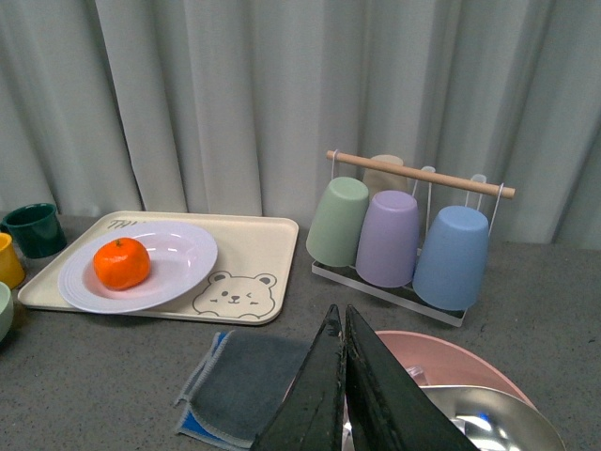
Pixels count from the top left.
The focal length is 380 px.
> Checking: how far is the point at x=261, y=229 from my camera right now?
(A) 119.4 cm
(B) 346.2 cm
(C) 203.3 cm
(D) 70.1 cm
D
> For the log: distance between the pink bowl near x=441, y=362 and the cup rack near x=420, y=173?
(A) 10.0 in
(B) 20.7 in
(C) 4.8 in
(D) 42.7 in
A
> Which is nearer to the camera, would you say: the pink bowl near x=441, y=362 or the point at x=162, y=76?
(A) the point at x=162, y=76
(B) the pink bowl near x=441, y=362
B
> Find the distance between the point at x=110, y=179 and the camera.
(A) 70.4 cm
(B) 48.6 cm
A
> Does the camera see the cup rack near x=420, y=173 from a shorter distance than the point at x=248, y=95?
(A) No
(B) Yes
B
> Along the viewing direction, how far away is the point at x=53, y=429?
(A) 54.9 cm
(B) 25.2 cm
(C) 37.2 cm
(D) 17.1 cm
C
